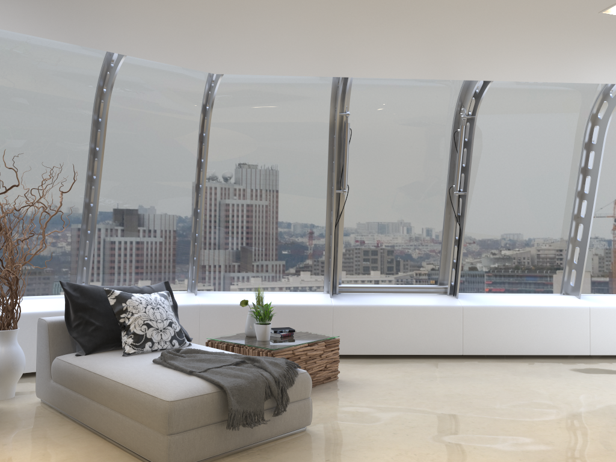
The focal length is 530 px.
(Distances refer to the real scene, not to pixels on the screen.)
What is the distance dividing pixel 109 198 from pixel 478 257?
4464 millimetres

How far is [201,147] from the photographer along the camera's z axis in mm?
6208

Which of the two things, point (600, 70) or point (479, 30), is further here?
point (600, 70)

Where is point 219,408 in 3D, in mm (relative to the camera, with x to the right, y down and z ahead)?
(-531, 1061, 3195)

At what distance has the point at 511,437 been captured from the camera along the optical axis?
12.0 ft

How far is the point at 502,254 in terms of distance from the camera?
672 cm

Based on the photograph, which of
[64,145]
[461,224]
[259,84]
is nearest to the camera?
[64,145]

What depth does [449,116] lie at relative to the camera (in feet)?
20.5

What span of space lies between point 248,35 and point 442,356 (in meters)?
4.37

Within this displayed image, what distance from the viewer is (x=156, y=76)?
558 centimetres

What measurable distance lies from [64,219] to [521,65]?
4.72 m

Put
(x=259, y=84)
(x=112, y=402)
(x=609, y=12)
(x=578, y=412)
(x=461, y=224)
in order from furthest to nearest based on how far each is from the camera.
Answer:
(x=461, y=224)
(x=259, y=84)
(x=578, y=412)
(x=609, y=12)
(x=112, y=402)

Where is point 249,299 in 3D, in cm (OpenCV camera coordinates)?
(-70, 81, 632)

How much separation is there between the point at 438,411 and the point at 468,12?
9.77 ft

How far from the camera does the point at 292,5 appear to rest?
357 cm

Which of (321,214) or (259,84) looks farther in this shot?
(321,214)

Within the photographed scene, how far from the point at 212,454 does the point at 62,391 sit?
5.01 ft

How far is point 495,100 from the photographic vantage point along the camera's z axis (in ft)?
20.1

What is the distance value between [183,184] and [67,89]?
1.58 metres

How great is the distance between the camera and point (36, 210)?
545cm

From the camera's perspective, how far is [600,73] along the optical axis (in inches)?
191

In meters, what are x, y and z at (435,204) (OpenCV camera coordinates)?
(1.56, -0.32, 6.53)

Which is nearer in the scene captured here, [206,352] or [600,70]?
[206,352]
